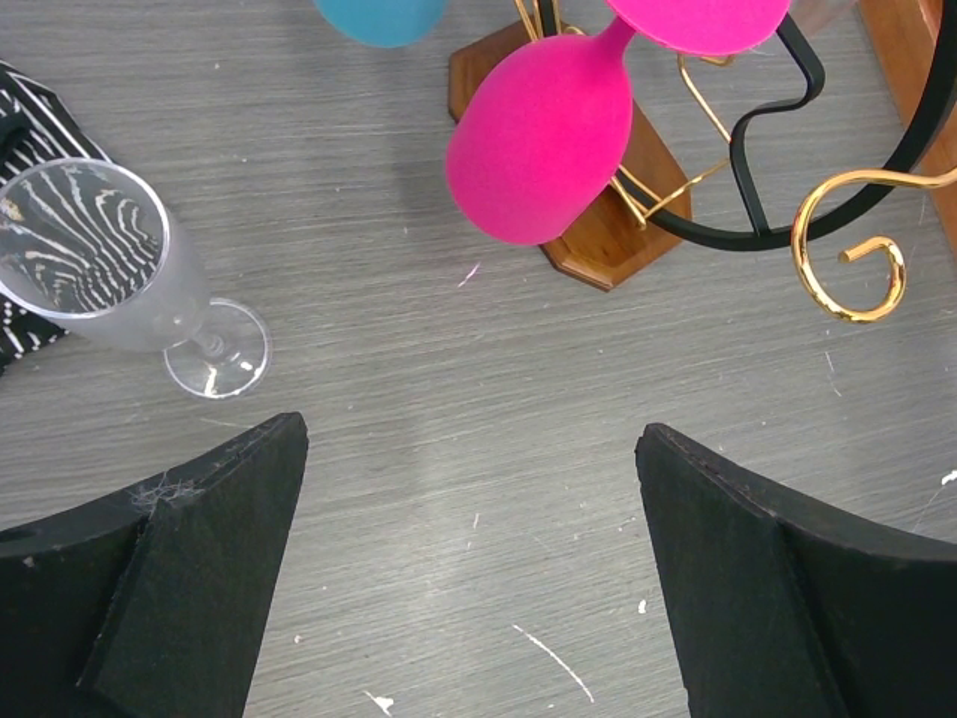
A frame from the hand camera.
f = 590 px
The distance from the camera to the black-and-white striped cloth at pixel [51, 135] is 365 mm.
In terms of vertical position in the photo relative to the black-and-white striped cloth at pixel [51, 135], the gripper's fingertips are further down.
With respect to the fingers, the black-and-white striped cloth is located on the left.
